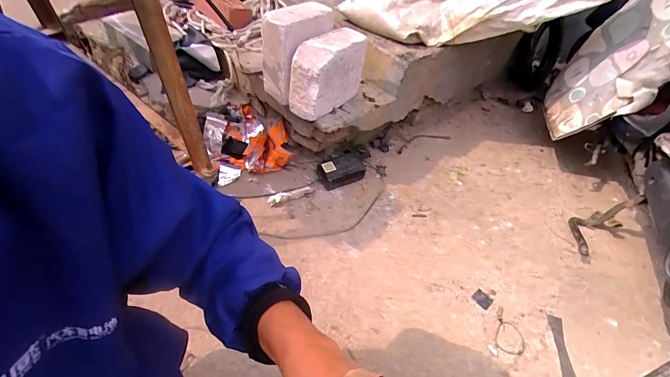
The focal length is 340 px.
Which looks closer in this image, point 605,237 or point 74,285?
point 74,285

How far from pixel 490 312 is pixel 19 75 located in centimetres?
101.5

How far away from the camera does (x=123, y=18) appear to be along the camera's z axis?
1.166 metres

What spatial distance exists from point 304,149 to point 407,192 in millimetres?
383

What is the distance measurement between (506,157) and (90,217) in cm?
143.2

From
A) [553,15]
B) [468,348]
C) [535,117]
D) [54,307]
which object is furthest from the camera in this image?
[535,117]

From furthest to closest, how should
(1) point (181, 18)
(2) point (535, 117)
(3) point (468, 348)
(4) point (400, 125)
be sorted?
(2) point (535, 117) > (4) point (400, 125) > (1) point (181, 18) > (3) point (468, 348)

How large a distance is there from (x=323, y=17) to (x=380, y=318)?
0.822 m

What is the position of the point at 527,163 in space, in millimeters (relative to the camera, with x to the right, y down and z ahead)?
(757, -99, 1350)

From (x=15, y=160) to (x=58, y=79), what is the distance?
48mm

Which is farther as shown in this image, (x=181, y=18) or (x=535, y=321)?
(x=181, y=18)

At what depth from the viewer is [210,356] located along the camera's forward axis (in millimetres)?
767

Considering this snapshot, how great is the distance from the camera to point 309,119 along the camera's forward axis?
0.978 m

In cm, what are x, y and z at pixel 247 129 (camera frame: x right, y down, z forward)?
(-29.8, -20.3, 117.5)

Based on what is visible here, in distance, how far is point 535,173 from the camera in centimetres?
131.0

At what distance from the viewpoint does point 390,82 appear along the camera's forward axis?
1123 mm

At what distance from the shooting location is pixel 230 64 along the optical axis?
3.683ft

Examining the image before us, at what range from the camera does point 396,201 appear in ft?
3.756

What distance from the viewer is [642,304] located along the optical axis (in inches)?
38.32

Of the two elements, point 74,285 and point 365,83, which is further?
point 365,83

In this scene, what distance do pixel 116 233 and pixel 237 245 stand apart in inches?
5.91

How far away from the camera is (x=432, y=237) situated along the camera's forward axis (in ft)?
3.486

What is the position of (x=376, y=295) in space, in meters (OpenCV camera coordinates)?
(0.110, 0.284, 0.911)
